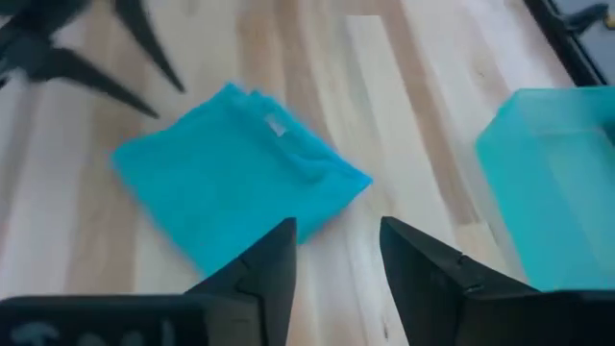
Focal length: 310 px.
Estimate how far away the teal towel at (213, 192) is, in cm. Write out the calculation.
Physical size ≈ 14.7 cm
Edges: (166, 232), (298, 122)
Size in pixels = sqrt((298 - 166)^2 + (232 - 122)^2) = 172 px
Distance = focal length * physical size / size in pixels = 310 * 14.7 / 172 = 26.5 cm
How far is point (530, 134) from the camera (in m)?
0.25
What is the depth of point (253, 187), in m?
0.26
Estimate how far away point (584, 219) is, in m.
0.30
